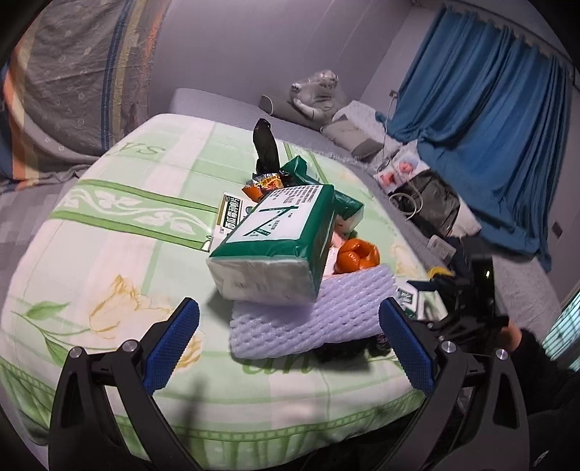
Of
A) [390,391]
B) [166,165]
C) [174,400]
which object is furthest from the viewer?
[166,165]

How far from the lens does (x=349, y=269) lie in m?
0.256

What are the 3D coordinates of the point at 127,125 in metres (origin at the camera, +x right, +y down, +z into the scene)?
(-0.986, -0.666, 0.955)

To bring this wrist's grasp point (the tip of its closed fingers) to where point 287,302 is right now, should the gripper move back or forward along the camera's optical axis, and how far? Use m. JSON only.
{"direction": "forward", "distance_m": 0.039}

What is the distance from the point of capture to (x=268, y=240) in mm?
163

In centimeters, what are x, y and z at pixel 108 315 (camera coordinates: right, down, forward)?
(-16.0, 7.0, 13.8)

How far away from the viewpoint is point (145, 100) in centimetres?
99.1

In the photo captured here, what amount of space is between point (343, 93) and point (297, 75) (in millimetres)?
518

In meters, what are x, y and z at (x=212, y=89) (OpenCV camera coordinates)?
(-0.650, -1.223, 1.488)

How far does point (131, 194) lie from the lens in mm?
254

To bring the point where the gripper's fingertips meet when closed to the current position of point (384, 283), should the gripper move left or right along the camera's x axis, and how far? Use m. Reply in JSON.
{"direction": "right", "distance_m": 0.084}

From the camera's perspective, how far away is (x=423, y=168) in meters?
1.302

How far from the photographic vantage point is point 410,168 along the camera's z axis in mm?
1353

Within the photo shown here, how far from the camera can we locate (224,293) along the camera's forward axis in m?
0.187

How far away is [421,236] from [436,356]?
1115mm

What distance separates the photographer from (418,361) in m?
0.066

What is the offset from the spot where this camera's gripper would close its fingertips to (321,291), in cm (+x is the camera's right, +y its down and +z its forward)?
(2.8, 1.5, 6.0)

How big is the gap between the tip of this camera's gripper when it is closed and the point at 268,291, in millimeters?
41

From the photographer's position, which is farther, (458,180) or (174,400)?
(458,180)

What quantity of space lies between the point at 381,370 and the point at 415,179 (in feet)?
4.504

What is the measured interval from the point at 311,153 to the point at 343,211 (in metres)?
0.419

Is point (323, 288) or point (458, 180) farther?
point (458, 180)

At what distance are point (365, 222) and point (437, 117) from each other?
1.783 m

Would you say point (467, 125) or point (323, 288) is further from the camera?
point (467, 125)

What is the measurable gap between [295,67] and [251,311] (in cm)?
218.4

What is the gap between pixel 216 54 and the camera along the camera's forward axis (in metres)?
1.262

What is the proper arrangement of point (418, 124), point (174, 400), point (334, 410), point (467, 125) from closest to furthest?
1. point (174, 400)
2. point (334, 410)
3. point (467, 125)
4. point (418, 124)
